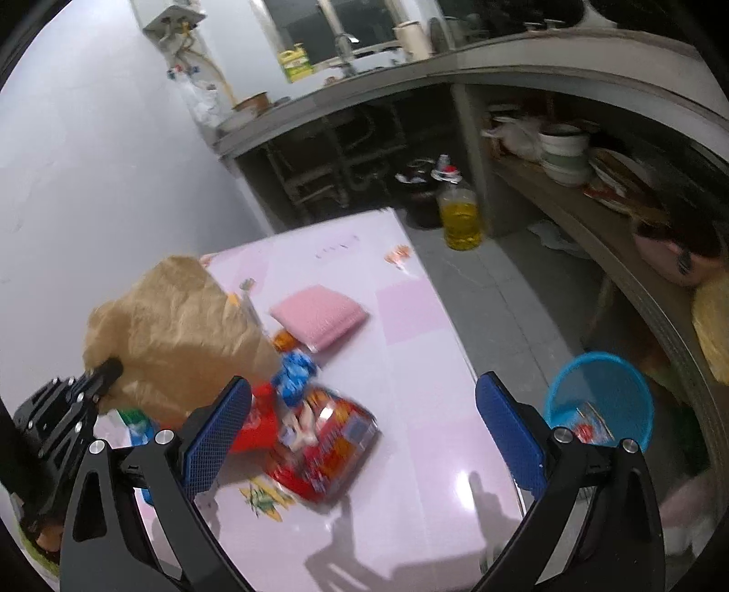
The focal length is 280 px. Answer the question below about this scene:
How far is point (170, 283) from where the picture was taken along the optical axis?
7.57 inches

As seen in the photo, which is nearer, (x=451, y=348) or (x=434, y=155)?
(x=451, y=348)

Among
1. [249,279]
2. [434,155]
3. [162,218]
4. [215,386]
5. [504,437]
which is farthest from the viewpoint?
[434,155]

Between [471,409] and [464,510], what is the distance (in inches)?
3.64

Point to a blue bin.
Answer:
(601, 405)

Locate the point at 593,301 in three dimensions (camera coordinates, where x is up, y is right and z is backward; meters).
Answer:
(-0.002, 0.788, -0.714)

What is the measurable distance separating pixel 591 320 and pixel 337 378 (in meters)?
0.701

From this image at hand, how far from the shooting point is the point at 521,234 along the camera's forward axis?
42.16 inches

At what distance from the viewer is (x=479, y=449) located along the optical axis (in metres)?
0.196

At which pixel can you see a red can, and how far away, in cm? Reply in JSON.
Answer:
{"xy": [328, 450], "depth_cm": 18.8}

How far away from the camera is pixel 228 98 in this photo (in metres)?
1.171

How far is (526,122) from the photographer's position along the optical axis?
0.652 metres

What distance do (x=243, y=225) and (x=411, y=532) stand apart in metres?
1.243

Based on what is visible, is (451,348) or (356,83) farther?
(356,83)

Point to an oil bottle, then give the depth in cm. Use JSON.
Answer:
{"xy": [460, 213], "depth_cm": 104.5}

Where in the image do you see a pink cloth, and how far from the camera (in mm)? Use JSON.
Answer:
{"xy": [318, 316], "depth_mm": 329}

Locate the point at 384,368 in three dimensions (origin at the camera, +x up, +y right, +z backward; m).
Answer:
(-0.071, 0.024, -0.291)

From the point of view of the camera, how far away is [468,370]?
254 mm

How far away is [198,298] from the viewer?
0.208m

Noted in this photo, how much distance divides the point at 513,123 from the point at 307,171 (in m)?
1.218

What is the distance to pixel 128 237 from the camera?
1.654 ft
